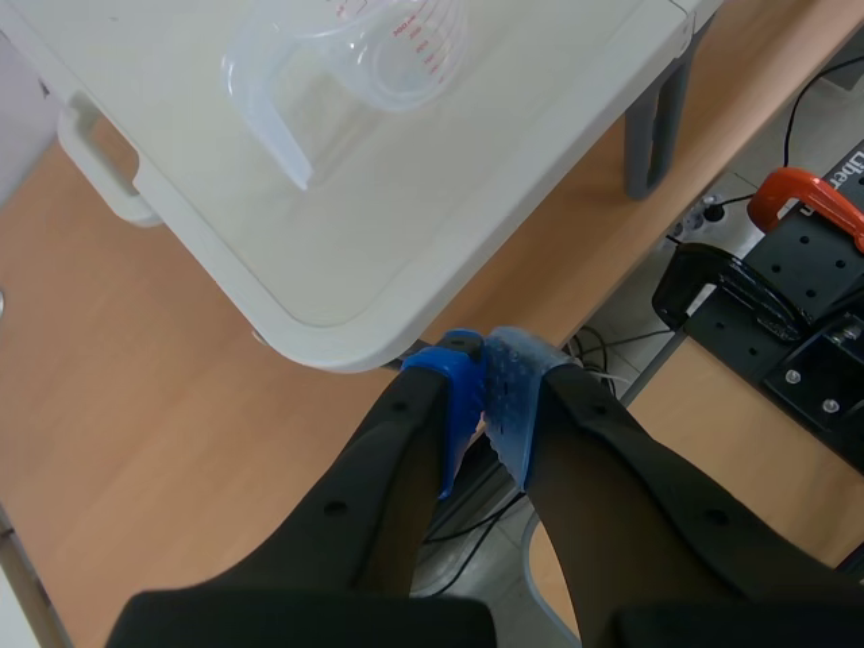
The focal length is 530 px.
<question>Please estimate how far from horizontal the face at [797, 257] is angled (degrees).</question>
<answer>7</answer>
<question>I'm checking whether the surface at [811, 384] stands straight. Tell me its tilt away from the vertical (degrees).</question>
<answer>82</answer>
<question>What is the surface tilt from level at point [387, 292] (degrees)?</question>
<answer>5</answer>
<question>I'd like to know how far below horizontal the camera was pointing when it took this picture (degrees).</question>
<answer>69</answer>
